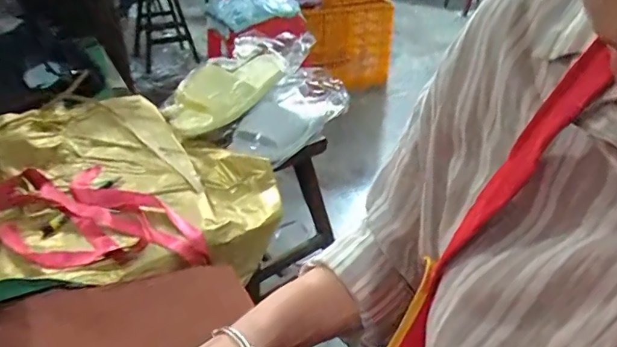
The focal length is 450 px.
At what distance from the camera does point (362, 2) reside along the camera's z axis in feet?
7.863

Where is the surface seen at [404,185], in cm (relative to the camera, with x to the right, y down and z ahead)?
(7.1, 0.9, 33.4)

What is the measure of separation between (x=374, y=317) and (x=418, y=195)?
105mm

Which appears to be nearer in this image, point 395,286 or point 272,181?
point 395,286

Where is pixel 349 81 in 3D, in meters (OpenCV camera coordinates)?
(0.216, -0.492, 2.394)

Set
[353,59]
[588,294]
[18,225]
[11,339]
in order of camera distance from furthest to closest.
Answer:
[353,59] > [18,225] > [11,339] > [588,294]

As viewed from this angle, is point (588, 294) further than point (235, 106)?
No

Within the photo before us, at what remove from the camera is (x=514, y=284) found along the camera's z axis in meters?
0.194

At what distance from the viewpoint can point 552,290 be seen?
181mm

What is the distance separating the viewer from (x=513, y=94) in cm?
22.3

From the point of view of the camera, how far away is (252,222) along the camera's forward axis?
63.9 cm

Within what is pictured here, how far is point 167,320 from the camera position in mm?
484

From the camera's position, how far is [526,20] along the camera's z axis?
0.754 ft

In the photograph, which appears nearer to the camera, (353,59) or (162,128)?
(162,128)

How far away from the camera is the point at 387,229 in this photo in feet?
1.158

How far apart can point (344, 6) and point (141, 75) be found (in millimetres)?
1252

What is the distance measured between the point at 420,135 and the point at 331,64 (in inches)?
81.93

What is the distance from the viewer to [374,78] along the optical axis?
2561 mm

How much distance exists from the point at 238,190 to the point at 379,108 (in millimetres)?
1972

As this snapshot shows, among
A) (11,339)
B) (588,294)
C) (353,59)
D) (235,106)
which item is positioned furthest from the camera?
(353,59)

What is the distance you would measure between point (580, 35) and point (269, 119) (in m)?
0.672

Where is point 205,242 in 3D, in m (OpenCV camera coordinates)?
(-0.128, 0.086, 0.562)

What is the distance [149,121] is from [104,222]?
0.322 m
